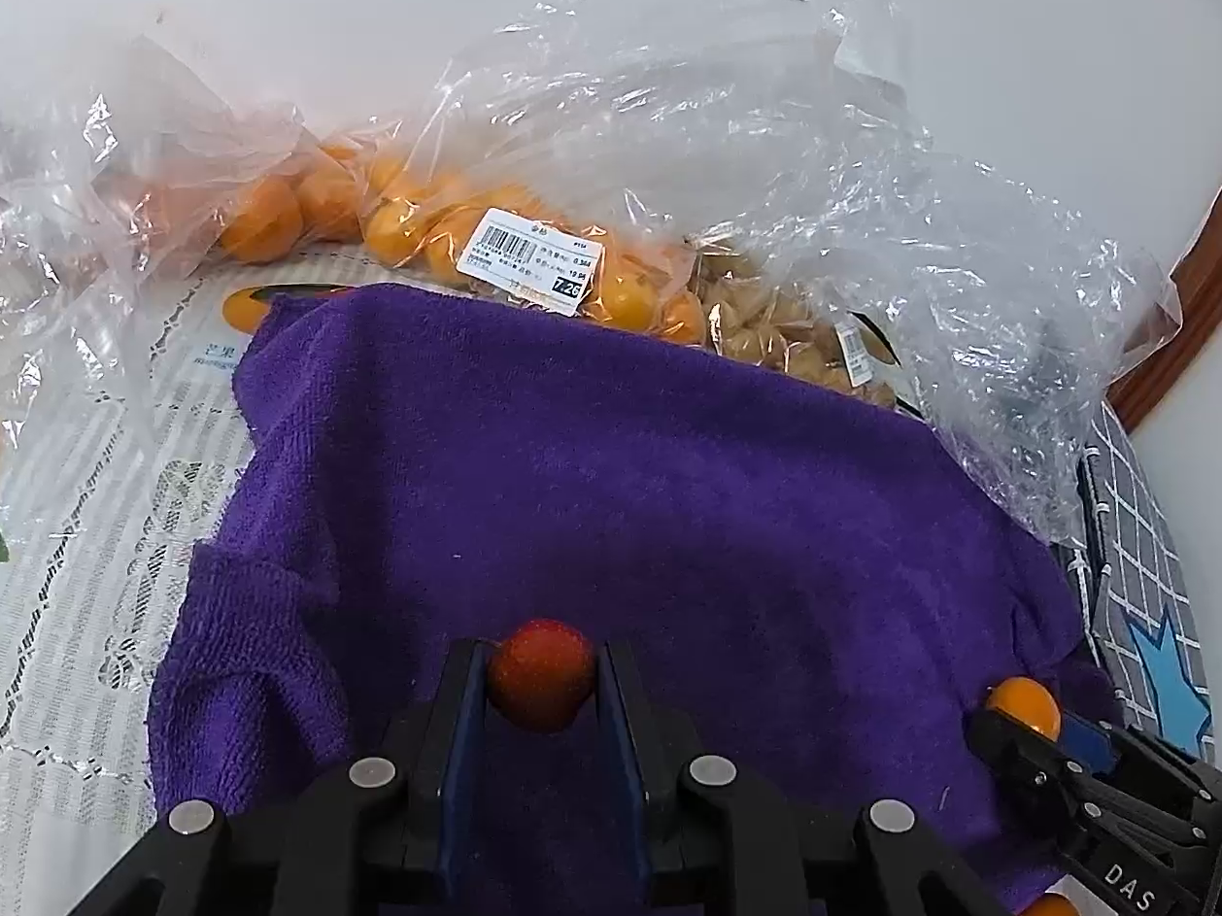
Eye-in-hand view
Input: The purple towel at (x=809, y=579) is where the orange at (x=1025, y=702) has to end up. Which way does it move, left or right?
Output: Left
Input: The small red fruit at (x=545, y=666) is the target. Which way does the purple towel at (x=809, y=579) have to move in the image to reach it, right or left?
Output: Left
Input: Is the small red fruit at (x=545, y=666) too wide for the jaws at an opening of 0.008 m?
Output: Yes
Input: Answer farther or closer: relative to the camera, which way must the small red fruit at (x=545, y=666) move to reach the orange at (x=1025, y=702)?
Output: Farther
Input: Quick one: is the purple towel at (x=809, y=579) farther from the lens than the small red fruit at (x=545, y=666), or closer?
Output: Farther
